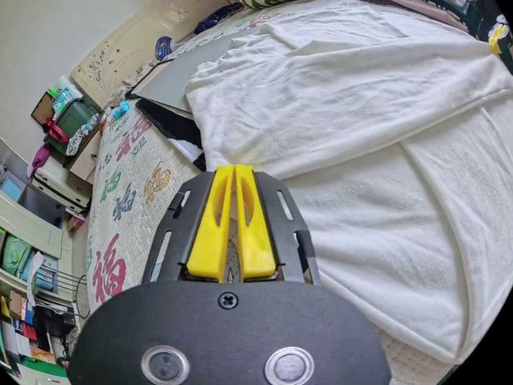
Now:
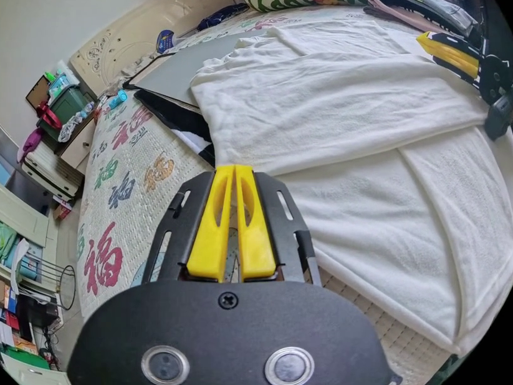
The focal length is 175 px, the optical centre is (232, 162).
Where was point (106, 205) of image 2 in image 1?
[111, 217]
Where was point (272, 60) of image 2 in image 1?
[264, 57]
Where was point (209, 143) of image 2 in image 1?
[202, 152]
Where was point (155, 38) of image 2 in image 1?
[153, 45]
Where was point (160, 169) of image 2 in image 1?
[158, 179]
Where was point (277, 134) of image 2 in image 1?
[265, 138]
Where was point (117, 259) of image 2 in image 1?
[121, 271]
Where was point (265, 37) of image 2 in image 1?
[258, 35]
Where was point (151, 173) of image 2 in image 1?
[149, 184]
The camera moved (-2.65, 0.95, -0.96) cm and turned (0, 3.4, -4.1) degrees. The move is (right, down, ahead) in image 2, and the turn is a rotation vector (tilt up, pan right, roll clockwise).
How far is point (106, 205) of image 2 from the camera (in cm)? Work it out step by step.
In image 1: (111, 217)
Lens distortion: too large to triangulate
Depth by eye: about 35.9 cm
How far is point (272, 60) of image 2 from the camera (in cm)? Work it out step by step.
In image 1: (264, 57)
Lens distortion: too large to triangulate
Depth by eye: about 39.2 cm
